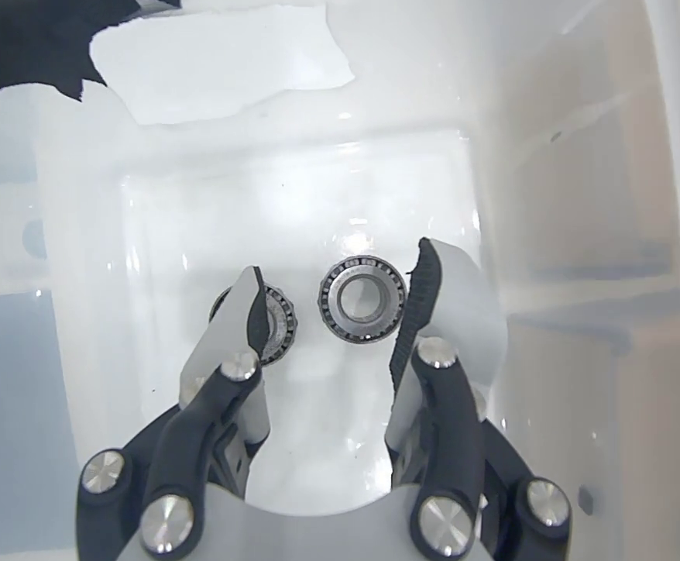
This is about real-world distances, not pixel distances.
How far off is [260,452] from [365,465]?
51mm

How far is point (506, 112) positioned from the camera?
14.5 centimetres

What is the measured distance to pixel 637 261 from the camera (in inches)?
3.79

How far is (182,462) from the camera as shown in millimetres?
66

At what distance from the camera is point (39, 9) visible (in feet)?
0.248

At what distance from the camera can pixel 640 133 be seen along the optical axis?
0.292ft

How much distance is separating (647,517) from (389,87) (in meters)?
0.182

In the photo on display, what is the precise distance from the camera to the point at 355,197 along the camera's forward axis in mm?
173

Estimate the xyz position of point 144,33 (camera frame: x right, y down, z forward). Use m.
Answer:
(-0.049, -0.062, 0.086)

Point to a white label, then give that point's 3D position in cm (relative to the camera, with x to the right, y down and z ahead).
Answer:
(225,70), at (-3.5, -6.4, 10.7)

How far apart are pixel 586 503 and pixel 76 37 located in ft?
0.690

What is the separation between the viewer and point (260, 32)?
0.092 meters

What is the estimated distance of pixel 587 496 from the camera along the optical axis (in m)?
0.128

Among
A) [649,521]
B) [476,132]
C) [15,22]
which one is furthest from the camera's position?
[476,132]

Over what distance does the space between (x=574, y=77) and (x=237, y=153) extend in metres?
0.136

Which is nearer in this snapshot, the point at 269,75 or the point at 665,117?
the point at 665,117

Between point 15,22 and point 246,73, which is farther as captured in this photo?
point 246,73

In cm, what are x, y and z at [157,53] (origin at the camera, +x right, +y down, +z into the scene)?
(-5.0, -6.2, 9.4)
